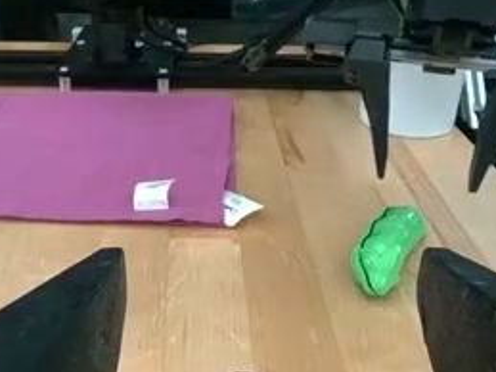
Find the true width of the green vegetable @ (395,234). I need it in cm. 3
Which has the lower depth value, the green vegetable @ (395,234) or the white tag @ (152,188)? green vegetable
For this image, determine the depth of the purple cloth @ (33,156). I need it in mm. 526
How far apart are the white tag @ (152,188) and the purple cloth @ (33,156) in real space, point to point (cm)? 13
